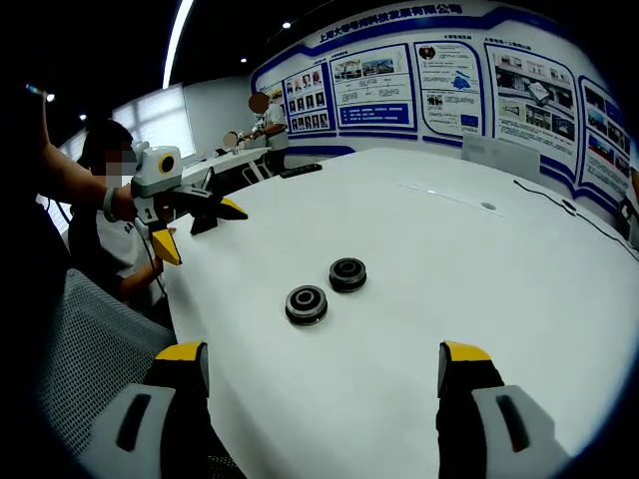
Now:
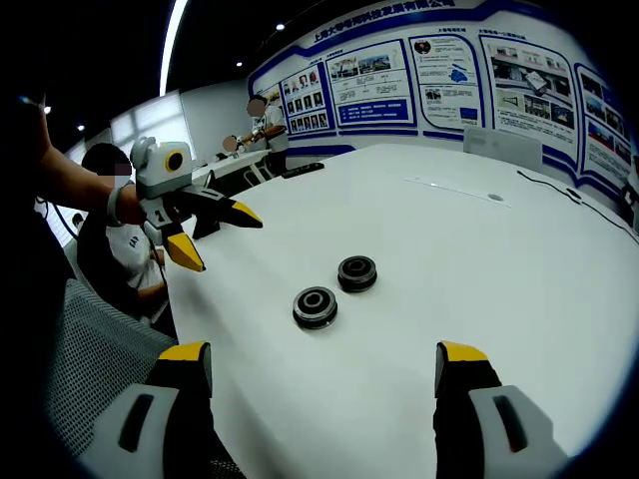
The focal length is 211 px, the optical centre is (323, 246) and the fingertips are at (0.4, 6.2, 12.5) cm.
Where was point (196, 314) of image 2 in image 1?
[191, 309]
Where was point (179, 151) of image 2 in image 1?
[171, 154]
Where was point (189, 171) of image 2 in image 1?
[179, 172]
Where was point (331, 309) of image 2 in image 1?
[321, 307]
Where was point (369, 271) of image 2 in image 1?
[359, 273]
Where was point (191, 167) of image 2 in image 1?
[184, 166]
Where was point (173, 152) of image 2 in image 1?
[166, 155]
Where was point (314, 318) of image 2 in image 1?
[304, 315]
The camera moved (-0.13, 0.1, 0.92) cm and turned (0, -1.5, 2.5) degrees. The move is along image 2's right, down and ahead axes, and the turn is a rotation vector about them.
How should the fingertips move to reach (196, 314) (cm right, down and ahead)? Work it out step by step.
In image 1: (191, 309)
Lens distortion: too large to triangulate
Estimated depth ≈ 22.2 cm
Right of the camera ≈ -16.1 cm
Down from the camera ≈ 8.6 cm
Offset = (right, down, depth) - fingertips = (-16.1, 8.6, 22.2) - (0.4, 6.2, 12.5) = (-16.5, 2.4, 9.7) cm
Is that point where the fingertips would close? no
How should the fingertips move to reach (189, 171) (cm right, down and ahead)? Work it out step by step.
In image 1: (179, 172)
Lens distortion: too large to triangulate
Estimated depth ≈ 22.1 cm
Right of the camera ≈ -17.4 cm
Down from the camera ≈ -9.8 cm
Offset = (right, down, depth) - fingertips = (-17.4, -9.8, 22.1) - (0.4, 6.2, 12.5) = (-17.8, -16.0, 9.6) cm
Is that point where the fingertips would close? no
